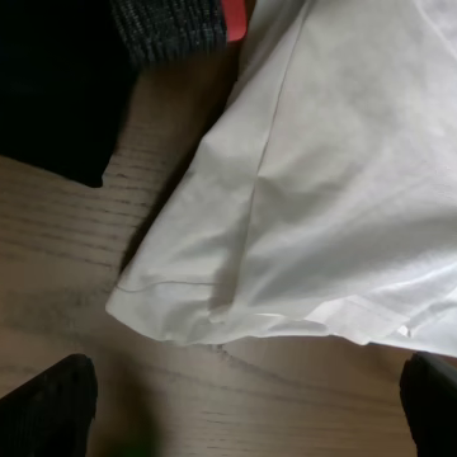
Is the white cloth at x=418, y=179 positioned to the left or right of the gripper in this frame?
Right
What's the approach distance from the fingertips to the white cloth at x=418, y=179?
Around 15.2 centimetres
